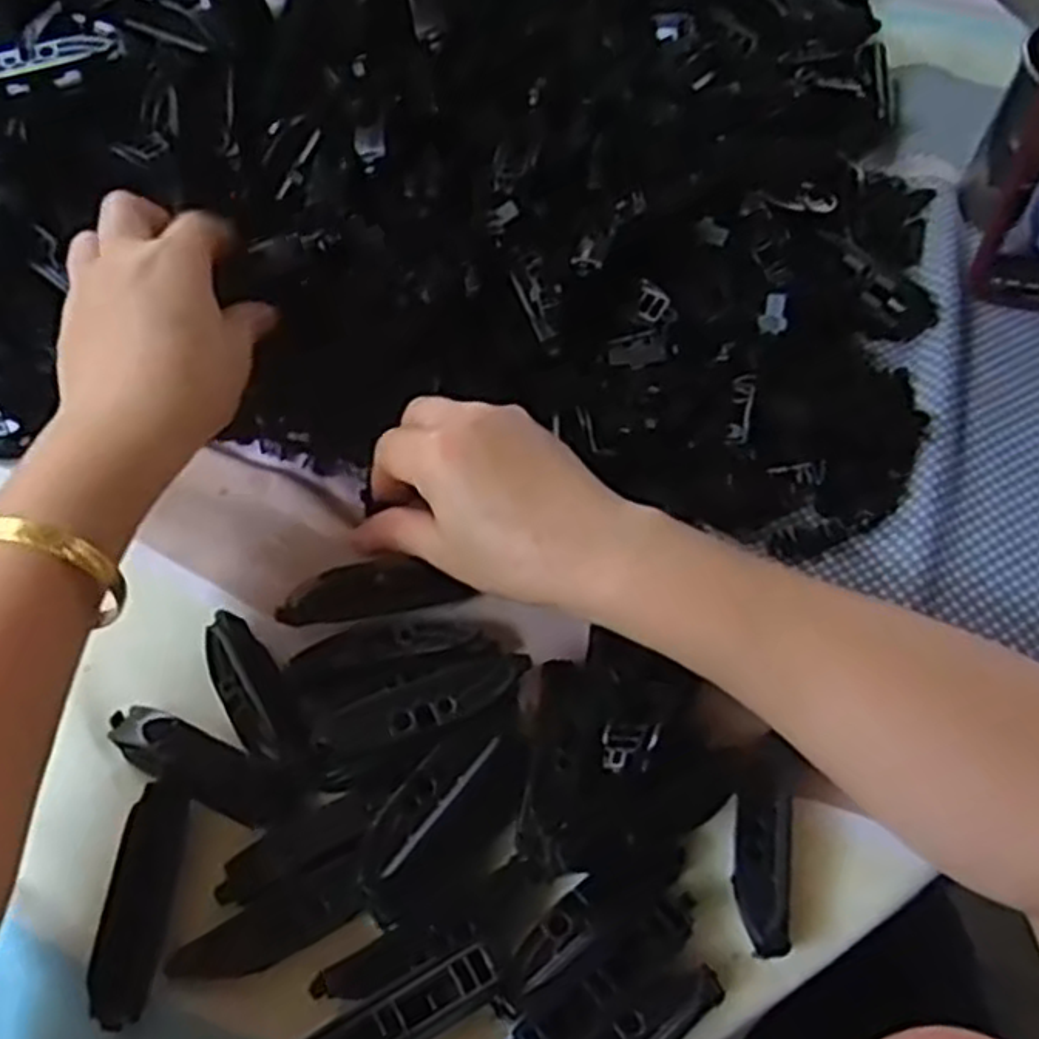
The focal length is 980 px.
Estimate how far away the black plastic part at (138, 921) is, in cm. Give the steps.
Edges: (170, 783), (105, 1030)
Actual size ≈ 8.7 cm
Apparent size = √((170 - 105)² + (1030 - 783)²) = 255 px
Depth = focal length · actual size / apparent size = 980 · 8.7 / 255 = 33.4 cm
